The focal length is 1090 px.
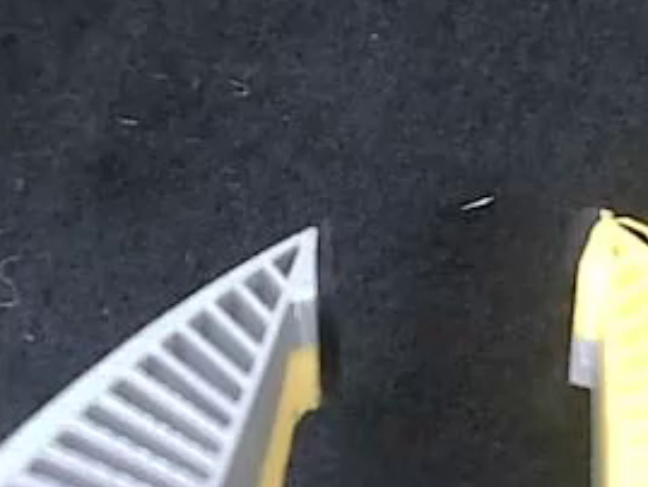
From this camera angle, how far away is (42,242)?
14.1 centimetres

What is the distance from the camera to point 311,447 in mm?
142

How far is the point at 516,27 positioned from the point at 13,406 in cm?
7.9

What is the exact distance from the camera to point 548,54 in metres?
0.14

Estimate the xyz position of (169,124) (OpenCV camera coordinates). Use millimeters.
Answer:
(-20, -15, 141)

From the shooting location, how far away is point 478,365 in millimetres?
142

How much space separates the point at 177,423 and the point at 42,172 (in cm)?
5.3

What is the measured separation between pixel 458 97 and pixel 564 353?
0.04 metres

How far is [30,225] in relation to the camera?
14.1cm

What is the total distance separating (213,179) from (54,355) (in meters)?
0.03

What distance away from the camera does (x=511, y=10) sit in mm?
140

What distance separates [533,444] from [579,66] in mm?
49

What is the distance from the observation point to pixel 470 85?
0.461 ft

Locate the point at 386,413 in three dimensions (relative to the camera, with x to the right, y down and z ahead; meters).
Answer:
(0.008, 0.021, 0.142)

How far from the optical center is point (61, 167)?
141 mm

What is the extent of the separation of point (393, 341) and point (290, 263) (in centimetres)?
2.5

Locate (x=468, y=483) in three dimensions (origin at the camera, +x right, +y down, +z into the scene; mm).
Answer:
(18, 30, 142)

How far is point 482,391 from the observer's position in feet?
0.47
